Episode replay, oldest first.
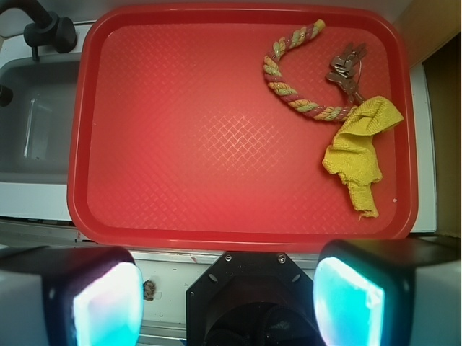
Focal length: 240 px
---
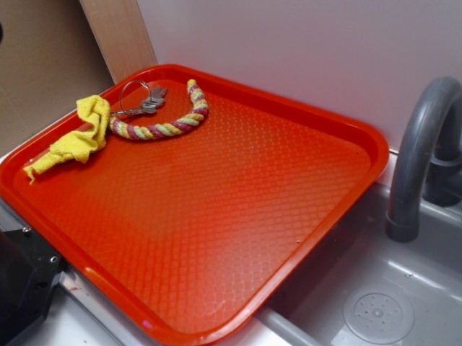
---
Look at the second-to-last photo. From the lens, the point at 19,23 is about 12.0 in away.
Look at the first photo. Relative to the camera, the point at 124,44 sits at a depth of 11.9 in.
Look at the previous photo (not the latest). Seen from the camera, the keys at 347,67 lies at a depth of 11.2 in.
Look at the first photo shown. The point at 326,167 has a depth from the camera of 10.4 in.
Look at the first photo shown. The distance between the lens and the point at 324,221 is 10.8 in.
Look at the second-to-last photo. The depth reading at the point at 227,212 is 11.0 in.
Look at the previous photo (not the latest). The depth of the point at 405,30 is 10.7 in.
